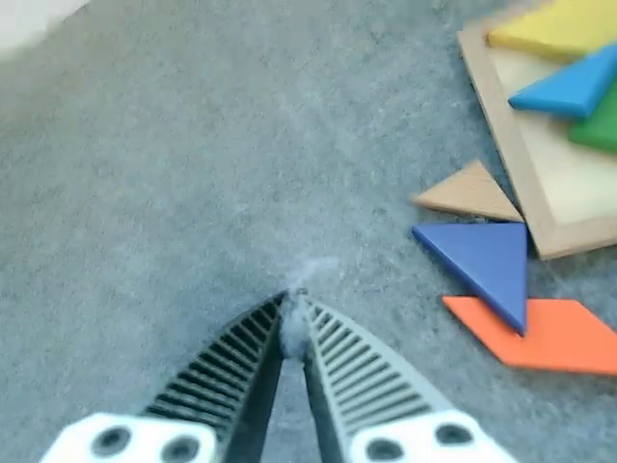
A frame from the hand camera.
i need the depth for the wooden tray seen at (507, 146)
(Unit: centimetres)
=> 18.9 cm
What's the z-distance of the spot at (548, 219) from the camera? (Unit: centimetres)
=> 17.3 cm
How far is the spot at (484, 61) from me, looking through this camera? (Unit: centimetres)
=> 20.6 cm
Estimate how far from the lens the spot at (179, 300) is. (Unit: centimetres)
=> 25.7 cm
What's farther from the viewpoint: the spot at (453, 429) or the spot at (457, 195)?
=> the spot at (457, 195)
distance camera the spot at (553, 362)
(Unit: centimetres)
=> 15.5 cm
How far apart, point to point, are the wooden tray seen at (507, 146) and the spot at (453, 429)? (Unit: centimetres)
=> 14.7 cm
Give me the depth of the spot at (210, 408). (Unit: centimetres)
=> 8.4 cm
